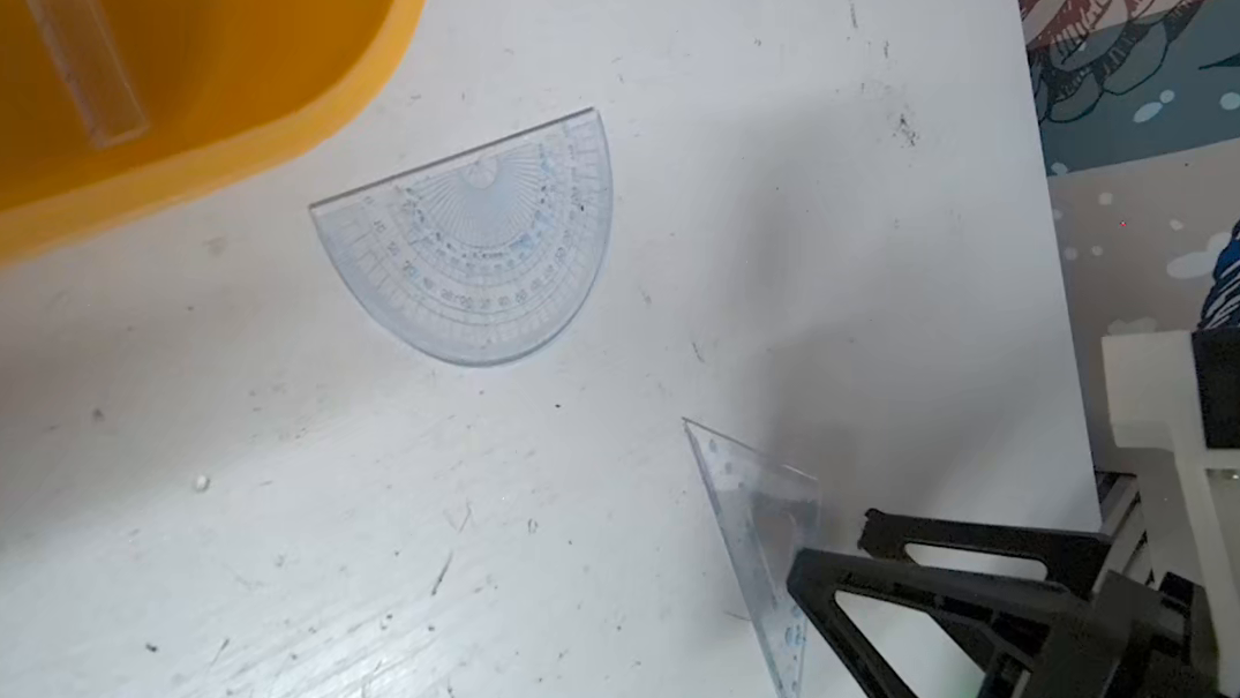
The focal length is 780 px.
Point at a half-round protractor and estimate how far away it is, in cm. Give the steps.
Pixel: (466, 248)
Edges: (452, 157), (521, 355)
Apparent span = √((521 − 452)² + (355 − 157)²) = 210 px
True span ≈ 5.6 cm
Distance from the camera = focal length × true span ÷ apparent span = 780 × 5.6 ÷ 210 = 20.8 cm
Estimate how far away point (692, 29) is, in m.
0.285
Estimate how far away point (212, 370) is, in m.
0.170
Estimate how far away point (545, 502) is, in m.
0.227
